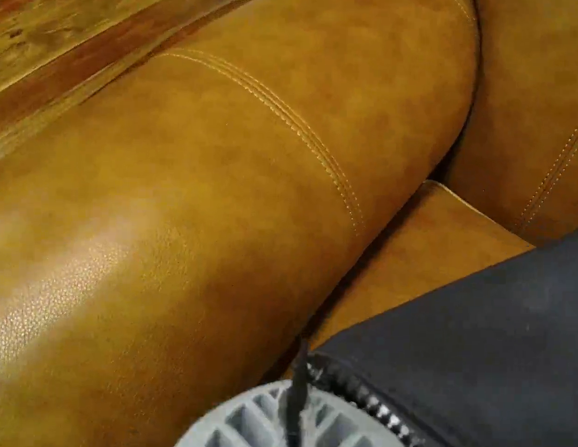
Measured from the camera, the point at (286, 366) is 36 centimeters away.
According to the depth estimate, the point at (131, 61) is 70 centimeters from the camera.
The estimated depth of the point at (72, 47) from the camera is 72 centimeters.
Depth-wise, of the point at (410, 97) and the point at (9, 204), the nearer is the point at (9, 204).
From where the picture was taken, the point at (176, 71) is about 35 centimeters away.
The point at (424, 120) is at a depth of 42 centimeters.
